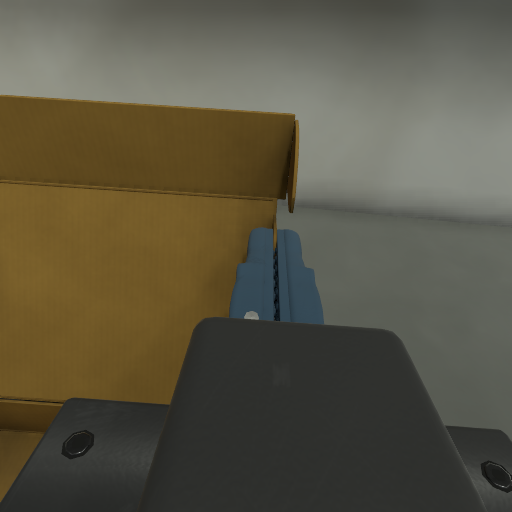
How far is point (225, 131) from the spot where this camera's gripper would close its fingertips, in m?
0.06

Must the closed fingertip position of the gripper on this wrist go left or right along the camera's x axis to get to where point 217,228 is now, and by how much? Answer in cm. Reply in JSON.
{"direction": "left", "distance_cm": 2.9}

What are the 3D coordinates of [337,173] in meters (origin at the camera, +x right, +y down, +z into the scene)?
(0.102, -0.103, 0.419)

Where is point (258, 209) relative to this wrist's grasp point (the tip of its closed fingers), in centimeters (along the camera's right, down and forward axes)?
(-0.7, -1.9, 1.0)

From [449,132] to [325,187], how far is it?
0.15 meters

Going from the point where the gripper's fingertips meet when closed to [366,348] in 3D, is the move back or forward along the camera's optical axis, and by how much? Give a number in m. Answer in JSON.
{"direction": "back", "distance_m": 0.122}

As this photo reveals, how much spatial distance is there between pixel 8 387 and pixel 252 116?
202 millimetres

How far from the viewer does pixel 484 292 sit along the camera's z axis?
1.110ft

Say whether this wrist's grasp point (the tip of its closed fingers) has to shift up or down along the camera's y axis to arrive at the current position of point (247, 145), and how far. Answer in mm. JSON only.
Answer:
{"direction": "up", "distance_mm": 48}

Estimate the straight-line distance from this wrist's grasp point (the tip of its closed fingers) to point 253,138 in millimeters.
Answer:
52

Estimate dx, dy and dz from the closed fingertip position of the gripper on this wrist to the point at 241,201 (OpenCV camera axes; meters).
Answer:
(-0.016, -0.023, 0.010)

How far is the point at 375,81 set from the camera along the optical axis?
347 mm

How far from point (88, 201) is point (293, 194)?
4.40 inches

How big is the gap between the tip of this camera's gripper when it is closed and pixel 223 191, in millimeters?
39

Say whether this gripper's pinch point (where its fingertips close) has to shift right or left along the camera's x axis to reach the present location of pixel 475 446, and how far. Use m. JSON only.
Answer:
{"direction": "right", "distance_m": 0.029}

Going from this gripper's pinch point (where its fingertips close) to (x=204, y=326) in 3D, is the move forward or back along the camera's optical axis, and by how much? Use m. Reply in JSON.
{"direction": "back", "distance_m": 0.120}

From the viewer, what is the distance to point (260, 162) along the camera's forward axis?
168mm

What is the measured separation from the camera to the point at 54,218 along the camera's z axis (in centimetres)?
18.1

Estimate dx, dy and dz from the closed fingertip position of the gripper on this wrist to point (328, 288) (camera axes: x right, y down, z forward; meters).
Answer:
(0.063, 0.038, 0.164)

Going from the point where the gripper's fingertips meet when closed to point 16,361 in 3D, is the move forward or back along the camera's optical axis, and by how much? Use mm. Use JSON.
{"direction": "forward", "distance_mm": 22}
